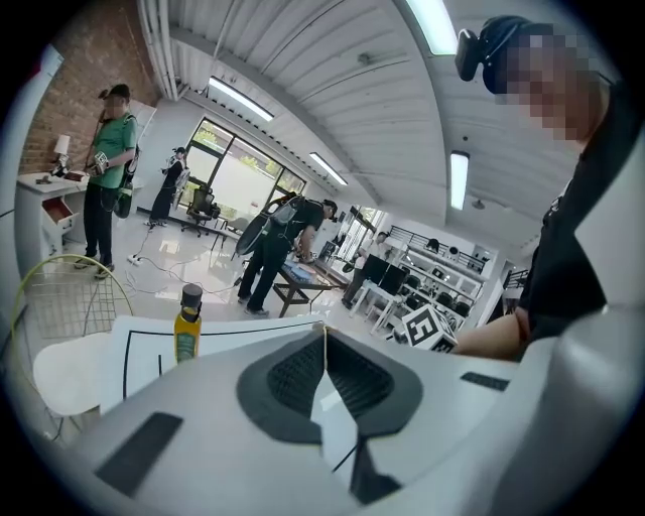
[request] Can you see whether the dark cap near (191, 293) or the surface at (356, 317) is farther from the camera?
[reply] It would be the surface at (356, 317).
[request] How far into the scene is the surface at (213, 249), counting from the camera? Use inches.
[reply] About 104.3 in.
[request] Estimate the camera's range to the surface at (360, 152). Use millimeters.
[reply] Estimated at 2520 mm.
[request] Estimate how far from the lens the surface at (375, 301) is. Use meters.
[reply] The surface at (375, 301) sits about 3.309 m away.
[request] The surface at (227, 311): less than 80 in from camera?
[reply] Yes
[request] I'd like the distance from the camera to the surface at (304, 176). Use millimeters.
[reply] Maybe 4540 mm.
